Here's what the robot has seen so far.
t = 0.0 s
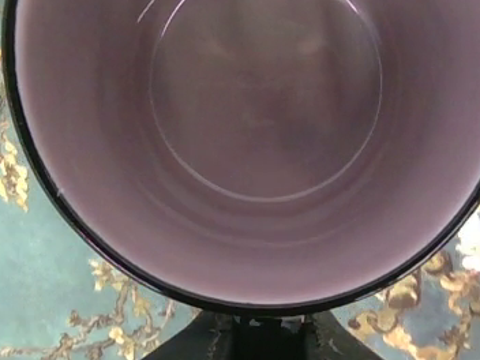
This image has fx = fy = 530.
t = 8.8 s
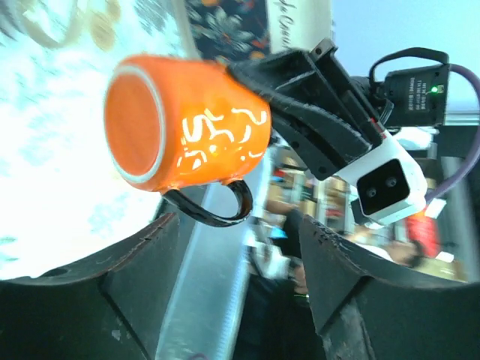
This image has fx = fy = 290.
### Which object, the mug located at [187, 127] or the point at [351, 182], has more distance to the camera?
the point at [351, 182]

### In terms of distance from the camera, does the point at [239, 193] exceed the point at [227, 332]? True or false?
false

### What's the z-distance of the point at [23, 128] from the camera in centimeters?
27.0 cm

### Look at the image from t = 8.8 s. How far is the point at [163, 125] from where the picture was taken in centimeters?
15.3 cm

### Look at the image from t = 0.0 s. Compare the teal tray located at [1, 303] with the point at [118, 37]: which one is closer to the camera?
the point at [118, 37]

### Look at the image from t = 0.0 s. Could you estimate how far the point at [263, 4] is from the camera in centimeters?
15.4 cm

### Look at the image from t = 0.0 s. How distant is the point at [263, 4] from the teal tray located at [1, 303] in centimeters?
21.3 cm

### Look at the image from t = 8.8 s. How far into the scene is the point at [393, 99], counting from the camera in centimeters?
27.4 cm

